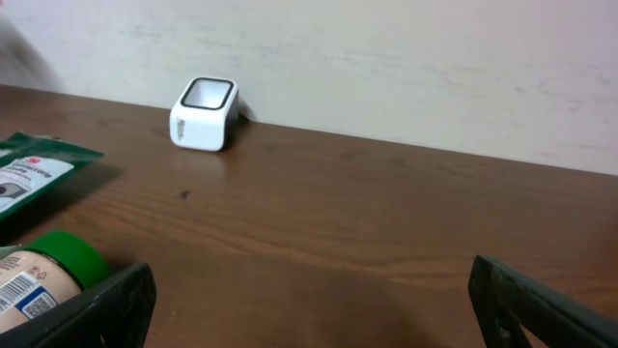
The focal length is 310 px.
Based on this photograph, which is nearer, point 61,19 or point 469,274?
point 469,274

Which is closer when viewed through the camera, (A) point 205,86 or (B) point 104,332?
(B) point 104,332

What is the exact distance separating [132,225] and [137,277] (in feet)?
0.972

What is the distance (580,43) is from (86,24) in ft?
2.834

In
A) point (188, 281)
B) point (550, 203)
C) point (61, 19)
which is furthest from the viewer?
point (61, 19)

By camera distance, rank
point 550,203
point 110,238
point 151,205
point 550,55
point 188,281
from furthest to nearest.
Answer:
1. point 550,55
2. point 550,203
3. point 151,205
4. point 110,238
5. point 188,281

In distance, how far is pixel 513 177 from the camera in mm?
527

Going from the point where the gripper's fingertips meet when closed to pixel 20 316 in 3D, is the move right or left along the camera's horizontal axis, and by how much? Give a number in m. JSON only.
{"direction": "left", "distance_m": 0.176}

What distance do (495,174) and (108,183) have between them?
595 millimetres

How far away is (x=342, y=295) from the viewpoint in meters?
0.291

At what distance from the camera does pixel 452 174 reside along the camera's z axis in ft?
1.694

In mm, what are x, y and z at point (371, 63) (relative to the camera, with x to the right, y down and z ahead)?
(114, -192, 549)

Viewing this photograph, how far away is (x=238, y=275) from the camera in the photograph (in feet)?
0.984

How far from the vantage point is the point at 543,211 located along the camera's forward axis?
44.7cm

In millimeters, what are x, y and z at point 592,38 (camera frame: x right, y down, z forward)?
(445, -209, 483)

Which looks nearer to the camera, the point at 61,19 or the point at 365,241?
the point at 365,241

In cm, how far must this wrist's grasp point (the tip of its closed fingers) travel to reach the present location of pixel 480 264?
5.2

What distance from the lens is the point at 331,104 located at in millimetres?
596

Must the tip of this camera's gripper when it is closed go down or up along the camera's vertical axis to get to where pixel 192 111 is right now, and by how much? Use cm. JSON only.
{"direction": "up", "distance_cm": 12.9}

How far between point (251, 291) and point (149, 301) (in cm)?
20.5

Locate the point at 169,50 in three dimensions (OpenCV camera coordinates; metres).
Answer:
(-0.261, -0.232, 0.594)

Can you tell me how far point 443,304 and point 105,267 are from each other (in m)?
0.296

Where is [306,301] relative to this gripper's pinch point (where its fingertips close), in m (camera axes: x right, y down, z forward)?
(0.001, 0.081, 0.188)

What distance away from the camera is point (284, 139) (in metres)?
0.570

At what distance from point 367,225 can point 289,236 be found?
0.322 ft

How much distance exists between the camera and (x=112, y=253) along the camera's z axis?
0.308 meters

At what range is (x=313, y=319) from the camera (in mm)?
267
